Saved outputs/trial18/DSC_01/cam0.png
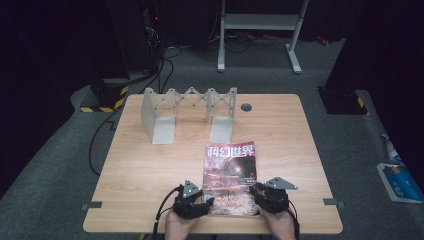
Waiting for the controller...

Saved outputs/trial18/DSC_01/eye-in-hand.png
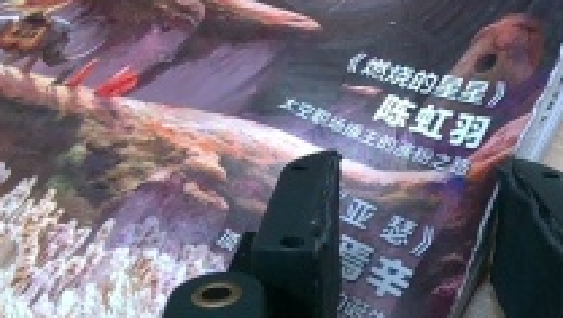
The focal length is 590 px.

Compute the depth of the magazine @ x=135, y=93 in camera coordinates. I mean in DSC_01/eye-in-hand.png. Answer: 14.0 cm.
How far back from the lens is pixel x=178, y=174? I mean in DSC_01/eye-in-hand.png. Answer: 11.7 cm.
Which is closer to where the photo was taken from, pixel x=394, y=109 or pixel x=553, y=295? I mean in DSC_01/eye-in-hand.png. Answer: Pixel x=553, y=295.
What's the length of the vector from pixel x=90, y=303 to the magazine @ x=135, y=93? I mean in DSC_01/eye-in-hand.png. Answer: 5.4 cm.
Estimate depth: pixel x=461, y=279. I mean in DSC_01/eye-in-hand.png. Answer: 8.7 cm.
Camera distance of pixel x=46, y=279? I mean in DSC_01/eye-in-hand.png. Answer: 10.7 cm.
